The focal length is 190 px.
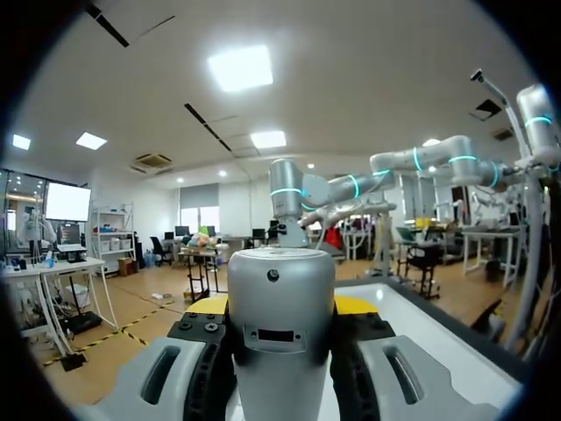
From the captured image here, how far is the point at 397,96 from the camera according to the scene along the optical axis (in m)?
1.765

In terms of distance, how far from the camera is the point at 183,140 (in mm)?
2790

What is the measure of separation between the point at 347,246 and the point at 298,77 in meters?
3.819

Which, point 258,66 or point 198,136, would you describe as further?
point 198,136

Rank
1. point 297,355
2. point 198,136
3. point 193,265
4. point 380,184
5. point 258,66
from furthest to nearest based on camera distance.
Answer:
point 193,265 → point 198,136 → point 258,66 → point 380,184 → point 297,355

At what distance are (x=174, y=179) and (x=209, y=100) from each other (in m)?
3.271

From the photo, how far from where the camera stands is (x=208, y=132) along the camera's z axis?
2.715 meters

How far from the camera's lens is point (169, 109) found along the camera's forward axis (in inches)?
71.71

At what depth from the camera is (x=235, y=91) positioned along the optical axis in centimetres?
182.6

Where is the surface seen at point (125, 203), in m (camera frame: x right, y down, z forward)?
(-4.089, -0.356, 3.464)

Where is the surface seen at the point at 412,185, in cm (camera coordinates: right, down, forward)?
(339.5, -83.5, 405.5)

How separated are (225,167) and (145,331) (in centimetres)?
383.9

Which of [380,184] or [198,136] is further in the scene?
[198,136]

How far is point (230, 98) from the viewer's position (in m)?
1.948

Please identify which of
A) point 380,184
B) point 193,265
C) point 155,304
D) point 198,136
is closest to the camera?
point 380,184

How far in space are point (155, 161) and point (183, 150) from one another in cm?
94.8

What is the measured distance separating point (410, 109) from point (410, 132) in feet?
2.888

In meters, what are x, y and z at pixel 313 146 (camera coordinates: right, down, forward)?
(0.592, -1.453, 3.638)

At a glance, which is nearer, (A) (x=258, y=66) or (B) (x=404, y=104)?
(A) (x=258, y=66)

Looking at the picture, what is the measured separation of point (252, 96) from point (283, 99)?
16.42 inches

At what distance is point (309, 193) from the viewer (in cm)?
59.7

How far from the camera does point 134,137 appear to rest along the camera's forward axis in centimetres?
215.3

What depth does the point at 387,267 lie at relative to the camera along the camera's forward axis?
2.038m
